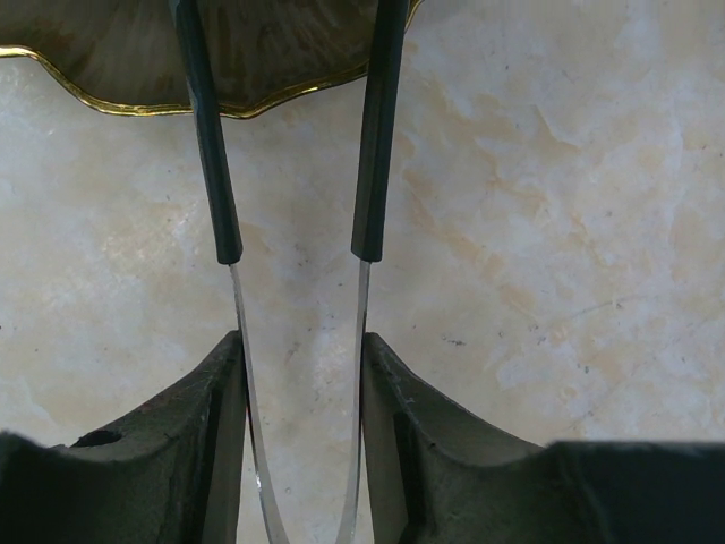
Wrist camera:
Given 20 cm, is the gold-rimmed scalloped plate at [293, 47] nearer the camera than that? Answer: yes
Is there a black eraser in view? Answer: no
